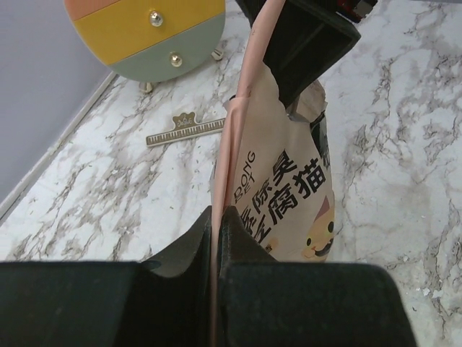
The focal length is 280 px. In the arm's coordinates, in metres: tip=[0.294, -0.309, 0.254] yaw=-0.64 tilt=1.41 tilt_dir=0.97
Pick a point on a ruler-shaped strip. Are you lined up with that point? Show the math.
Ruler-shaped strip: pixel (186, 130)
Spot straight below the gripper: (219, 212)
Gap right in the picture ≈ -0.121 m
Gap up in the picture ≈ 0.249 m
Picture right, in the arm's axes = (cos(yaw), sin(yaw)) = (cos(-0.64), sin(-0.64)) = (0.802, -0.597)
Picture up, in the arm's axes = (-sin(yaw), cos(yaw)) = (0.597, 0.802)
Move = gap right × picture right + gap up × picture up = -0.121 × (0.802, -0.597) + 0.249 × (0.597, 0.802) = (0.052, 0.272) m
Target = tip + move = (0.294, -0.309) + (0.052, 0.272) = (0.346, -0.037) m
Distance to move = √(0.052² + 0.272²) = 0.277 m
Lined up (within 0.02 m)? 0.277 ≥ 0.02, so no
